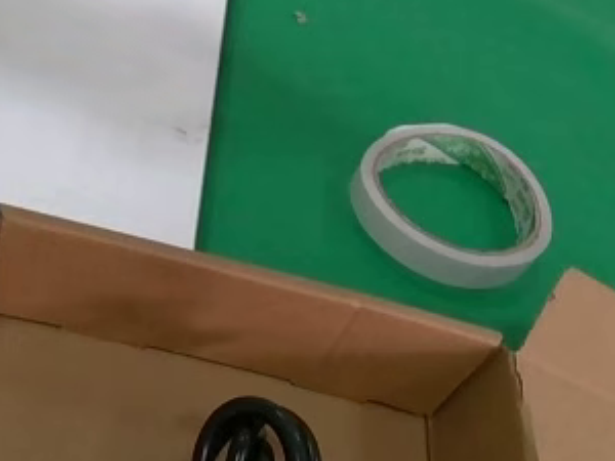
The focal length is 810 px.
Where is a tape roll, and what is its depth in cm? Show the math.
Pixel: (458, 265)
Edge pixels: (364, 160), (542, 249)
Size in pixels = √((542 − 364)² + (249 − 160)²) = 199 px
Physical size ≈ 8.8 cm
Depth = focal length × physical size ÷ size in pixels = 810 × 8.8 ÷ 199 = 35.8 cm
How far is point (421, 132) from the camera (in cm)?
39.1
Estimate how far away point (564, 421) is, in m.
0.269
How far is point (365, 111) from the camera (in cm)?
41.0
